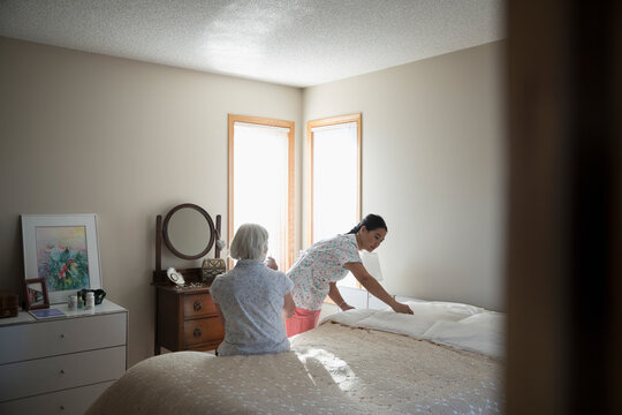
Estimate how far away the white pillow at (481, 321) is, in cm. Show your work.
Edge pixels: (460, 320), (504, 323)
Real size: about 24.6 cm
Size in the image = sqrt((504 - 460)^2 + (323 - 320)^2) = 44 px
Focal length: about 500 px
Distance from the camera = focal length * real size / size in the image = 500 * 24.6 / 44 = 279.5 cm
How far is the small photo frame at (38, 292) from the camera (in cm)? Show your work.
Edge pixels: (37, 277), (37, 309)
Real size: about 21.7 cm
Size in the image = 309 - 277 = 32 px
Distance from the camera = focal length * real size / size in the image = 500 * 21.7 / 32 = 339.1 cm
